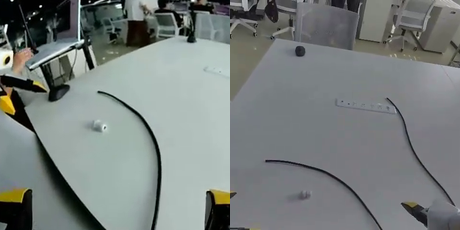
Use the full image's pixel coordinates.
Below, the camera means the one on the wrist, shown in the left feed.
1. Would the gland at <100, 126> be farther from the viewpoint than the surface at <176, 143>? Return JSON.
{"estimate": true}
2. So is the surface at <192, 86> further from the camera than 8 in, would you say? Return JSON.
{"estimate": true}
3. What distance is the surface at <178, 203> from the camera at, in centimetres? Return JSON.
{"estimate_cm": 18.9}
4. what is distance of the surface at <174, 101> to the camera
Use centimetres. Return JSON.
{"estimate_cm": 38.8}
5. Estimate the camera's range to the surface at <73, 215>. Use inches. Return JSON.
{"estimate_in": 8.2}
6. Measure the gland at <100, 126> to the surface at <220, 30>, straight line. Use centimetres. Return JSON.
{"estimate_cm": 117.8}
